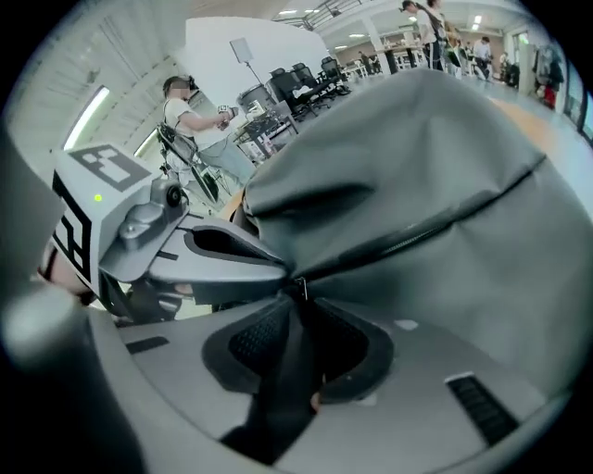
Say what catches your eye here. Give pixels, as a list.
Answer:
- black zipper pull strap [283, 369]

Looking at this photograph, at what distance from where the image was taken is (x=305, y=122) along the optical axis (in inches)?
88.69
